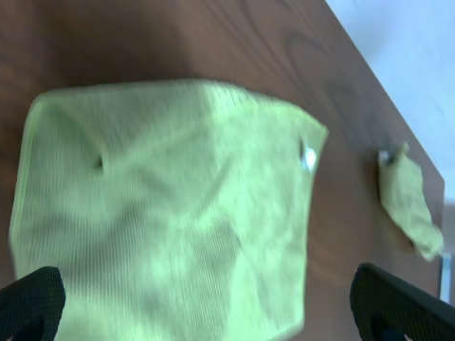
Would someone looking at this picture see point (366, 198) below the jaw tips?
no
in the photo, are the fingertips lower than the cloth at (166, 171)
yes
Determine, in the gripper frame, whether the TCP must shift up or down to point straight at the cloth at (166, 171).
down
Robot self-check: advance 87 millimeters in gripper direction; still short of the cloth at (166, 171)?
yes
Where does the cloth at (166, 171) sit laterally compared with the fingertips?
left by 2.5 centimeters
